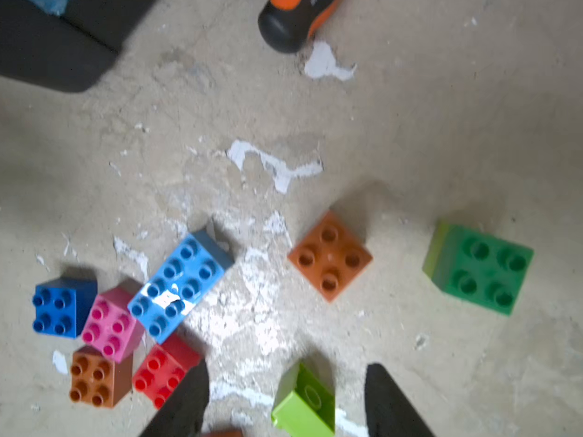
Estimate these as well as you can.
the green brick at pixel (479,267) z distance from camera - 15.2 cm.
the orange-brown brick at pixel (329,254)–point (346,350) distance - 7.6 cm.
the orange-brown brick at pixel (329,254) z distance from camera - 16.0 cm.
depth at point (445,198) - 18.7 cm.
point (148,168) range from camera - 21.0 cm.
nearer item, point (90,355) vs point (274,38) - Point (274,38).
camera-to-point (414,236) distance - 19.2 cm.
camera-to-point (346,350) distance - 20.4 cm.
